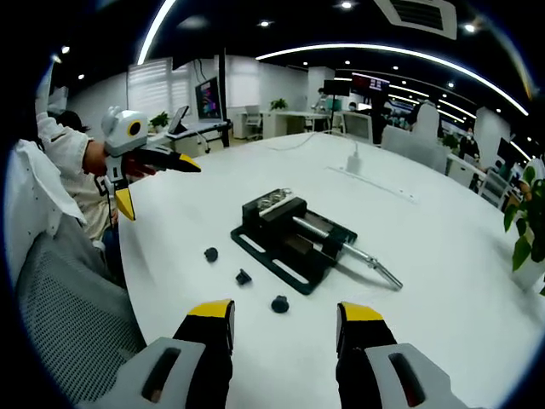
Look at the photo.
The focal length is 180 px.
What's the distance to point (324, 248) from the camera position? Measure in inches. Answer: about 8.5 inches
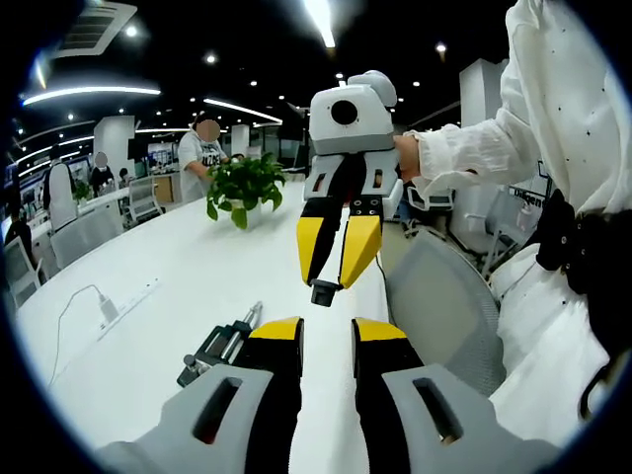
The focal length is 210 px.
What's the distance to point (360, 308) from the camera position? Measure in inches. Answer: about 16.5 inches
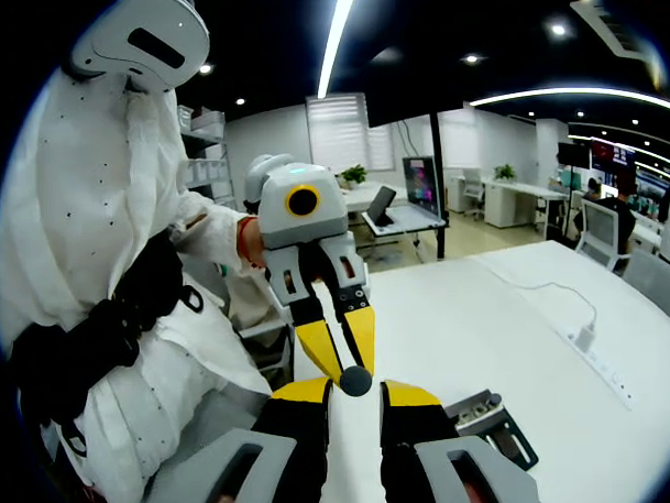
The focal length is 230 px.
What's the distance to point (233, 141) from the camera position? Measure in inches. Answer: about 153.3 inches
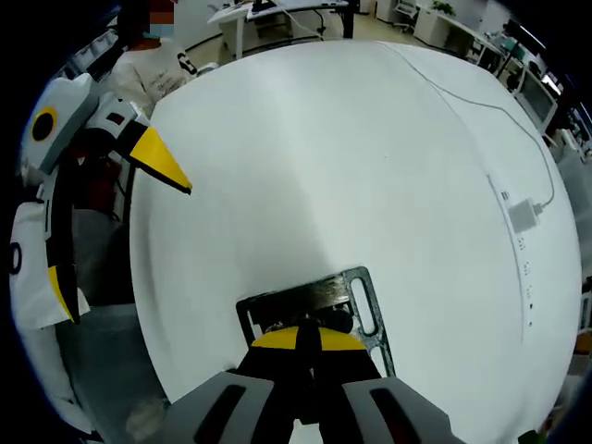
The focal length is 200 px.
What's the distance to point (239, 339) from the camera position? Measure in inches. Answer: about 7.0 inches
